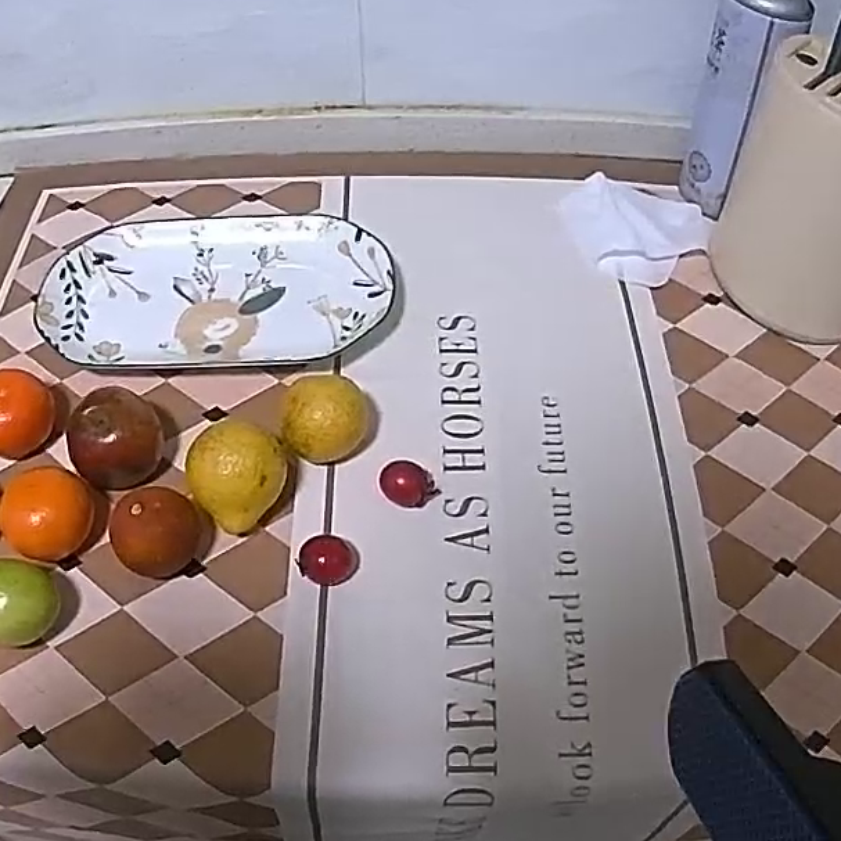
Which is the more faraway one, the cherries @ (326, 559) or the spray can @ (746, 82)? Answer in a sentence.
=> From the camera's viewpoint, the farther of the cherries @ (326, 559) and the spray can @ (746, 82) is the spray can.
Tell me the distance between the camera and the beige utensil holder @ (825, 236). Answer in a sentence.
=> From the lens, the beige utensil holder @ (825, 236) is about 52.4 cm away.
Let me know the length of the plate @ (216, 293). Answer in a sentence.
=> The real-world length of the plate @ (216, 293) comes to approximately 28.4 cm.
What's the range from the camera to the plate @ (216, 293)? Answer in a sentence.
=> The estimated depth of the plate @ (216, 293) from the camera is 65.9 cm.
